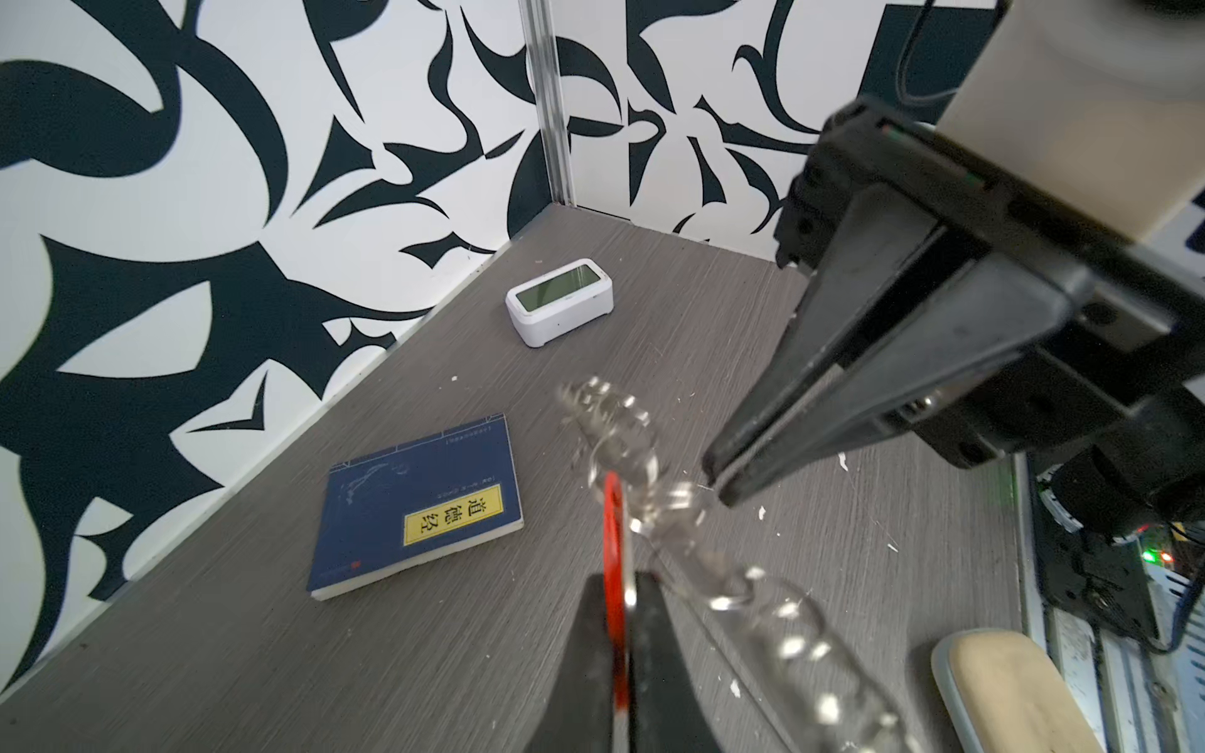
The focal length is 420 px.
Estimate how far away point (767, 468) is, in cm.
10.0
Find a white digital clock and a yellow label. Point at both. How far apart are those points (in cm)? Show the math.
White digital clock: pixel (562, 299), depth: about 54.5 cm
Yellow label: pixel (479, 506), depth: about 40.8 cm
Gap in the image plane: about 21.6 cm
Depth gap = 54.5 - 40.8 = 13.7 cm
Straight-line distance = sqrt(gap in the image plane^2 + depth gap^2) = sqrt(21.6^2 + 13.7^2) = 25.6 cm
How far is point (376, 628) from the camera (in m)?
0.359
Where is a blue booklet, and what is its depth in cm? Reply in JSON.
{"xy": [420, 500], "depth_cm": 41.6}
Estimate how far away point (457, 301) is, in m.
0.628
